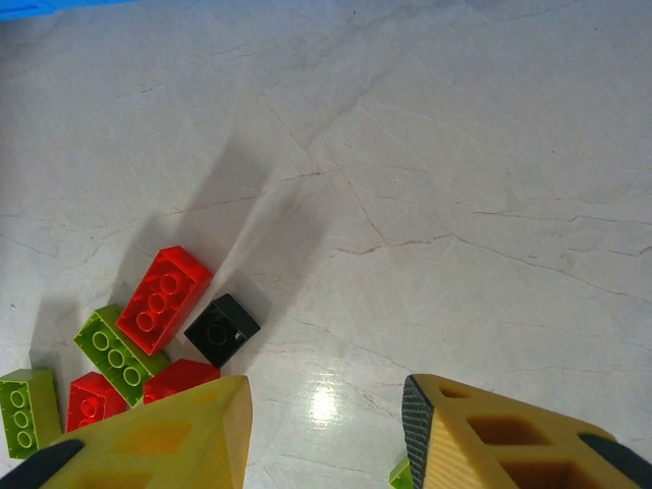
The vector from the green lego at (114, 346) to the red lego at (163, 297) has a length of 6 cm.
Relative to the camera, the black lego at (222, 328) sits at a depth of 24 cm.
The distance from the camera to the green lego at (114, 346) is 27 cm.
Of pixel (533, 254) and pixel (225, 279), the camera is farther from pixel (225, 279).
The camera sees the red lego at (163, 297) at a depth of 25 cm.
